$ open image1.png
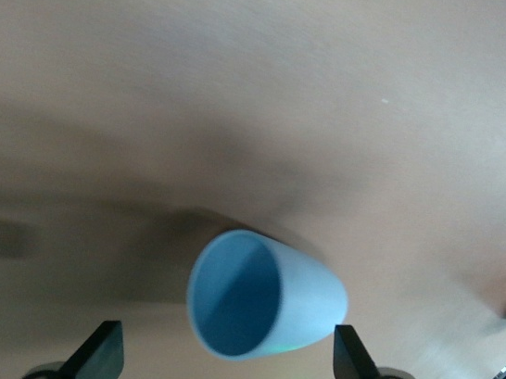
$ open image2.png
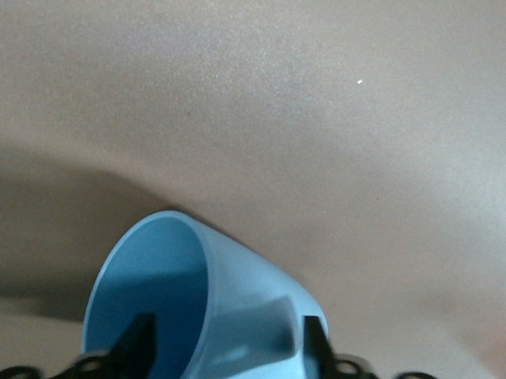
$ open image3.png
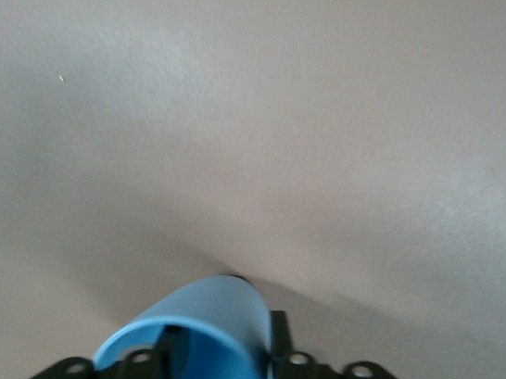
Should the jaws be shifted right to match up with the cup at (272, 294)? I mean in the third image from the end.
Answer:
Yep.
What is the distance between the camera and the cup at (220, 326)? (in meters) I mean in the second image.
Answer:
0.119 m.
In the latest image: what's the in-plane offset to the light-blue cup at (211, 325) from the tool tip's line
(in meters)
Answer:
Left: 0.005 m, then up: 0.019 m.
